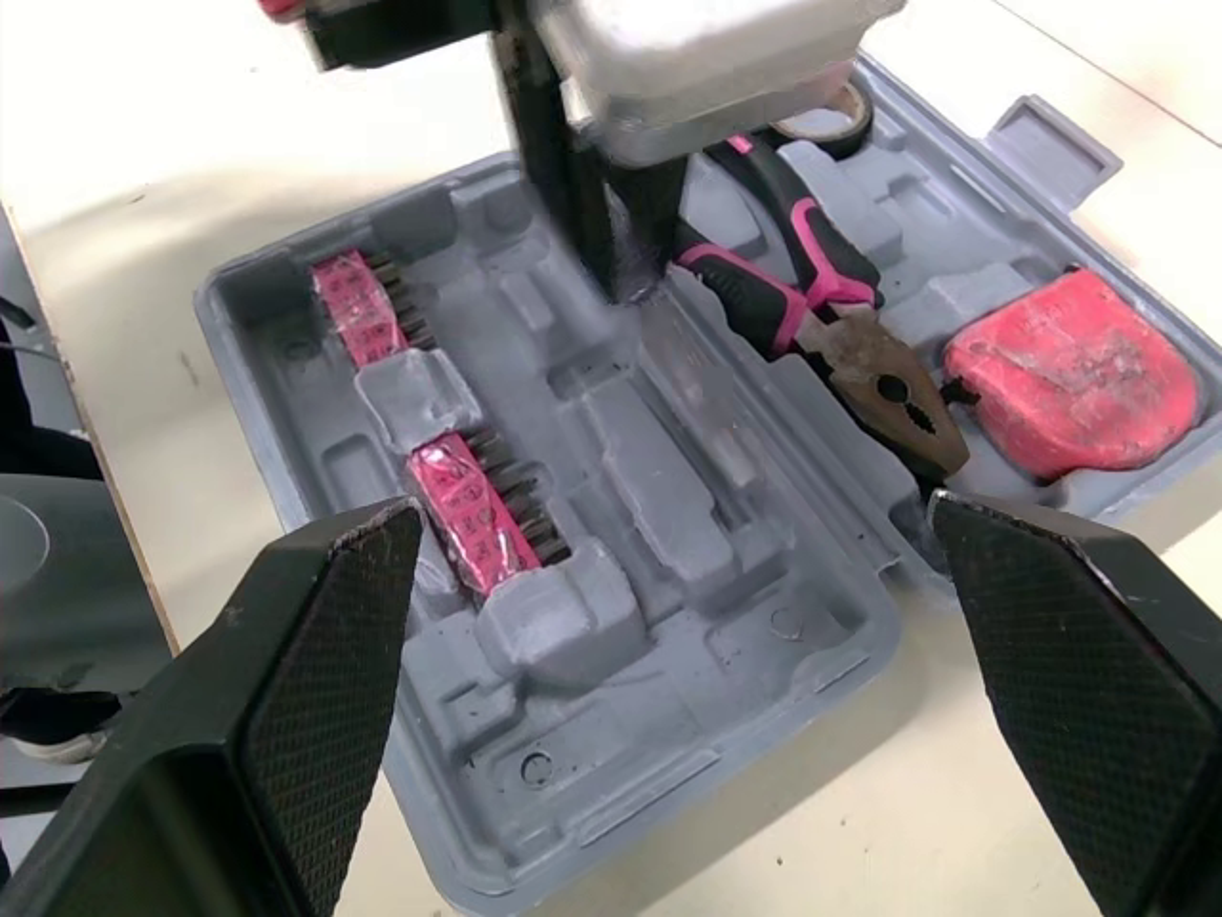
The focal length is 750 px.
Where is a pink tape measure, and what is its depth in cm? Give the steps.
Position in the image: (1070, 375)
Edges: (1018, 298), (1135, 467)
Size in the image = √((1135 − 1018)² + (467 − 298)²) = 206 px
Real size ≈ 5.8 cm
Distance from the camera = focal length × real size ÷ size in the image = 750 × 5.8 ÷ 206 = 21.1 cm
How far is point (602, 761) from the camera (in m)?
0.17
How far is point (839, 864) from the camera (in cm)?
16.7
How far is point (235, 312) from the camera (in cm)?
22.9
